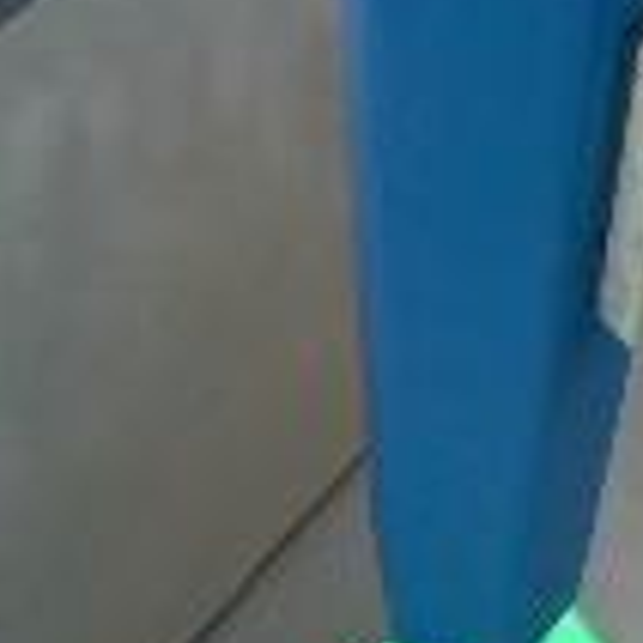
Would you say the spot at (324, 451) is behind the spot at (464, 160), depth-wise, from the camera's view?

Yes.

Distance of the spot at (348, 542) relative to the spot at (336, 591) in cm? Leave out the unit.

2.0

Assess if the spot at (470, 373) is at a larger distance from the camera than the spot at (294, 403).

No.

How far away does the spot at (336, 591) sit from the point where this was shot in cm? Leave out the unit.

44.4

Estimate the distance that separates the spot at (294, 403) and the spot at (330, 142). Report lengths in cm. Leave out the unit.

9.6

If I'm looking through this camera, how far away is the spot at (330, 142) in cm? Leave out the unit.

46.4

